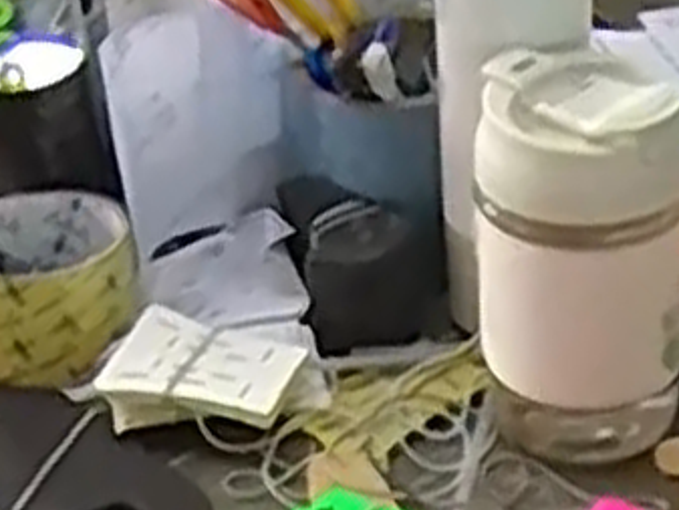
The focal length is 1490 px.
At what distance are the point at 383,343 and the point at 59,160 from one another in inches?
7.34

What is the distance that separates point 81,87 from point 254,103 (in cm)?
8.6

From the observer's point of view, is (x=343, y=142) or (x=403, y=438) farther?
(x=343, y=142)

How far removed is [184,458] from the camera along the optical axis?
24.99 inches

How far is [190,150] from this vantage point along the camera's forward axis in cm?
73.0

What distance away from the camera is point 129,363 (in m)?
0.65

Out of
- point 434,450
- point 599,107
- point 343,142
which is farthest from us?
point 343,142

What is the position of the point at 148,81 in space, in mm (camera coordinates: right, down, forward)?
(-90, -82, 698)

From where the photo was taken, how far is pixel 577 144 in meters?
0.54

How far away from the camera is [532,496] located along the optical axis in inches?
23.91

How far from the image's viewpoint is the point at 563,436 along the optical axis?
2.066ft

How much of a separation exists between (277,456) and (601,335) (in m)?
0.14

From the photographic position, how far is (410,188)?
69.6 centimetres

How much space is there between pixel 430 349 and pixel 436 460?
0.07m

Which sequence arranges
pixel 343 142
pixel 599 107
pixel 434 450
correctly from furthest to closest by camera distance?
pixel 343 142
pixel 434 450
pixel 599 107

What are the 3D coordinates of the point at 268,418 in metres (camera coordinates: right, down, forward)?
(-0.030, 0.069, 0.629)

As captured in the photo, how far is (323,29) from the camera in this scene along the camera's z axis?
0.69 m

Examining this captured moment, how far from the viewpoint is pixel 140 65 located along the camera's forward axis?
69.4 cm

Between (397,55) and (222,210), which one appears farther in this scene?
(222,210)

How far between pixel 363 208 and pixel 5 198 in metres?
0.18

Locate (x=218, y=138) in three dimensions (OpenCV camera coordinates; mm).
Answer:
(-60, -58, 736)

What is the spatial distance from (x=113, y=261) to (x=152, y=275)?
0.06 metres
